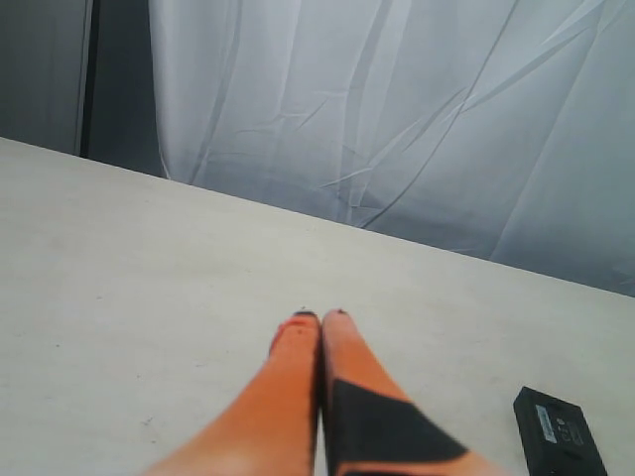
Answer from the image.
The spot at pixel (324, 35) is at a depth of 672 mm.
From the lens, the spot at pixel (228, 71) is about 689 mm away.
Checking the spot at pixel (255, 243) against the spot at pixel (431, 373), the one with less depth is the spot at pixel (431, 373).
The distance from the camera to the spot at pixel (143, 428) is 319 mm.
